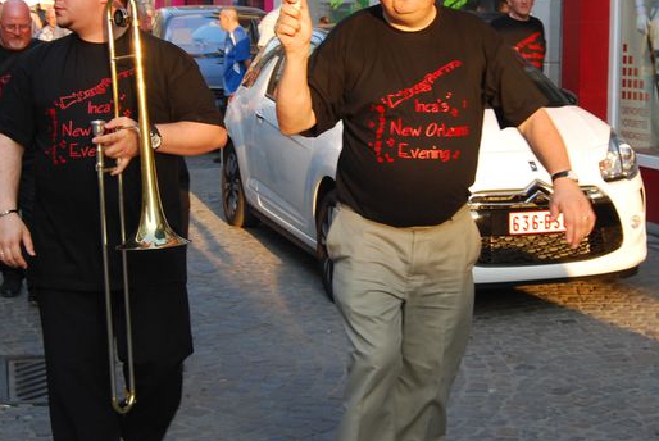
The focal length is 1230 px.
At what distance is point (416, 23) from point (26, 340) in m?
3.60

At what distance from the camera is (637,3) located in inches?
422

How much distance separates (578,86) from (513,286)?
4165 millimetres

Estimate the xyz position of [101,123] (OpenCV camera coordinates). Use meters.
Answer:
(-0.69, -0.29, 3.72)

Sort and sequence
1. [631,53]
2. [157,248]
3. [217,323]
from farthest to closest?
[631,53] → [217,323] → [157,248]

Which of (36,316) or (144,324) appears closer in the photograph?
(144,324)

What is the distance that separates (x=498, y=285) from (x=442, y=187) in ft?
12.7

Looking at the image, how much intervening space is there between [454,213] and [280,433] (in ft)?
5.28

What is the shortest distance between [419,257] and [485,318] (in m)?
3.25

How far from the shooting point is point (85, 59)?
4.03 metres

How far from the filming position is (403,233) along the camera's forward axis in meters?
3.80

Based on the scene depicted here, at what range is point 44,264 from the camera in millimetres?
3984

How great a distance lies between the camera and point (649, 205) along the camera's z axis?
9775 mm

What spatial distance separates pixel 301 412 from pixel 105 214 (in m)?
1.77

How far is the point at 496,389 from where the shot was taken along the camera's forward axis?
222 inches

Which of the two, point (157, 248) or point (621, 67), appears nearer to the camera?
point (157, 248)

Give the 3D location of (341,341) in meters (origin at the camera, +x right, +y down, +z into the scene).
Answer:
(0.06, 0.63, 6.49)

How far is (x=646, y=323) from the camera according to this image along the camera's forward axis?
22.4 ft

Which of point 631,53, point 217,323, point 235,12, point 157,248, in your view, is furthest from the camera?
point 235,12

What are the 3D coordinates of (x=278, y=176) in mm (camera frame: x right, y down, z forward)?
(-352, -309, 8526)

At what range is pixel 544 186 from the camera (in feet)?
22.5

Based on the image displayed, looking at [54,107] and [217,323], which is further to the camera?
[217,323]

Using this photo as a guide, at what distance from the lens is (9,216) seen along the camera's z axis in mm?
3927
